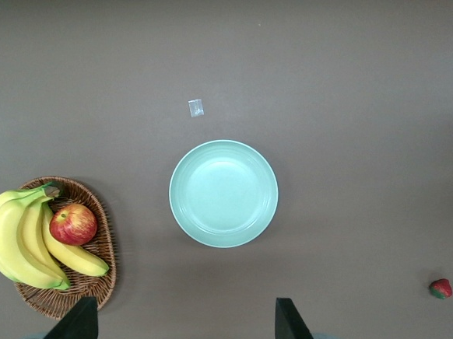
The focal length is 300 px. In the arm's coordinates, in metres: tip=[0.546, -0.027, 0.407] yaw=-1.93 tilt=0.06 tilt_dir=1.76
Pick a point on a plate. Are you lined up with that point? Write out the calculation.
Plate: pixel (223, 188)
Going straight down, the gripper lands at: (212, 196)
Gap right in the image ~ 0.021 m
Gap up in the image ~ 0.015 m
Image right, in the arm's axes = (cos(yaw), sin(yaw)) = (cos(-1.93), sin(-1.93)) = (-0.352, -0.936)
Image up, in the arm's axes = (-sin(yaw), cos(yaw)) = (0.936, -0.352)
Move = gap right * image right + gap up * image up = 0.021 * (-0.352, -0.936) + 0.015 * (0.936, -0.352) = (0.007, -0.025) m
Target = tip + move = (0.546, -0.027) + (0.007, -0.025) = (0.553, -0.052) m
Distance to move = sqrt(0.007**2 + (-0.025)**2) = 0.026 m
Lined up (within 0.02 m)? 0.026 >= 0.02, so no
